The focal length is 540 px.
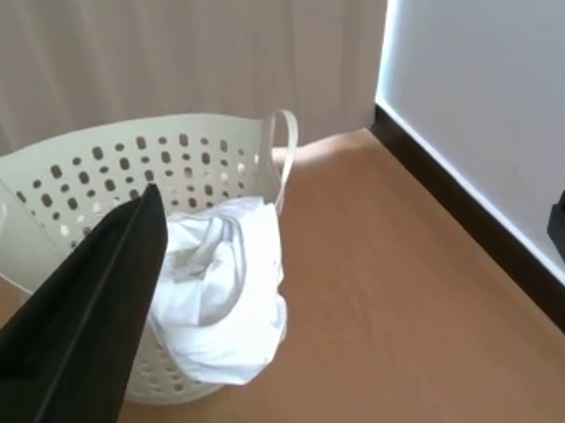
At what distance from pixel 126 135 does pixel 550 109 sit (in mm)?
696

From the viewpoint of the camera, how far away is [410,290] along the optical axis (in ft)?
3.345

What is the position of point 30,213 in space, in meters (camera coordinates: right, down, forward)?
(-0.382, 0.004, 0.847)

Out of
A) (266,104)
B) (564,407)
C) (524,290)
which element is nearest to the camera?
(564,407)

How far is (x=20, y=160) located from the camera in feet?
2.677

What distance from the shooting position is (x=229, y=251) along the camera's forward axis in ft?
2.117

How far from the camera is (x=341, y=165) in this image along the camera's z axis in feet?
4.354

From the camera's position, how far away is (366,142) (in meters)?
1.378

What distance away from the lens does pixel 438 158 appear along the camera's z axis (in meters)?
1.188

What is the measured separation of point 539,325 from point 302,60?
0.713 m

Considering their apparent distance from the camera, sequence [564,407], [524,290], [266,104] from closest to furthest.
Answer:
[564,407]
[524,290]
[266,104]

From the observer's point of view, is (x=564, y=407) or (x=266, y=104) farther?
(x=266, y=104)

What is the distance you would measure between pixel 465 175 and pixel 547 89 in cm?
30.2

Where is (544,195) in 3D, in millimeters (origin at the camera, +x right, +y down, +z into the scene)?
(466, -29, 923)

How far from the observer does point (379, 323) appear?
0.967 m

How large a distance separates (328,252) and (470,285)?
0.290 m

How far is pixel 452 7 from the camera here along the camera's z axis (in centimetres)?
99.8

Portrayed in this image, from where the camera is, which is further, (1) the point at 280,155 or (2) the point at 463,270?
(2) the point at 463,270

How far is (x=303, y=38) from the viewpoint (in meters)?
1.125

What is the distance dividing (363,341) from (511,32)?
23.06 inches

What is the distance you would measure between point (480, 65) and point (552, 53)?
0.564 feet

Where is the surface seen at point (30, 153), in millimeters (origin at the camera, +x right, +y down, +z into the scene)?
(-372, -85, 829)

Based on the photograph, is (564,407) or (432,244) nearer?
(564,407)
